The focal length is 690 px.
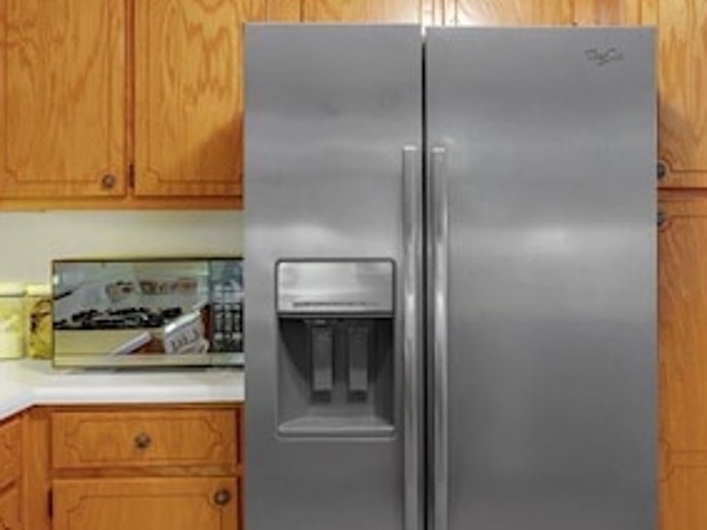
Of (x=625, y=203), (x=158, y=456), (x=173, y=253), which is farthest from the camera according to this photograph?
(x=173, y=253)

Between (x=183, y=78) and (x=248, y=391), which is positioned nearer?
(x=248, y=391)

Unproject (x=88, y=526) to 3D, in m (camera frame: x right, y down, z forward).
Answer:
(-0.70, 0.70, 1.98)

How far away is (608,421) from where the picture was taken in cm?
163

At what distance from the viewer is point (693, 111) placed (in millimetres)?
1770

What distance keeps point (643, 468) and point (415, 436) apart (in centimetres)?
56

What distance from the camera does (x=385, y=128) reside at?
165 centimetres

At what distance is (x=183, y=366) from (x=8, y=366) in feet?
1.92

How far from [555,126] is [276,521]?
117 centimetres

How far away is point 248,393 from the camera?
1.70 m

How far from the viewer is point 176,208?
2316 millimetres

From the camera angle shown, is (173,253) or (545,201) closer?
(545,201)

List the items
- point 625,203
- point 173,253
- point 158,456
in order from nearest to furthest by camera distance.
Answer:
1. point 625,203
2. point 158,456
3. point 173,253

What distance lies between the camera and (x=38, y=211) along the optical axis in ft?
8.31

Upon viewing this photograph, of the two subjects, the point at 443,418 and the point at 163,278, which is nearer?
the point at 443,418

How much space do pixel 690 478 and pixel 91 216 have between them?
2.13 metres

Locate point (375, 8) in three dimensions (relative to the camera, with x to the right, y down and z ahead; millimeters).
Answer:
(83, -844, 2233)

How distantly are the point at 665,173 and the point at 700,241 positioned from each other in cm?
21

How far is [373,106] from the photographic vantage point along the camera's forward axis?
1651 millimetres

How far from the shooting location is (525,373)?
1.64 metres

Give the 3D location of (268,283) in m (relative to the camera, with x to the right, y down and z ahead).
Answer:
(-0.19, 0.04, 1.69)

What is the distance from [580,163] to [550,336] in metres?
0.42

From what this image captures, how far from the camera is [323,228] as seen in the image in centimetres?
167
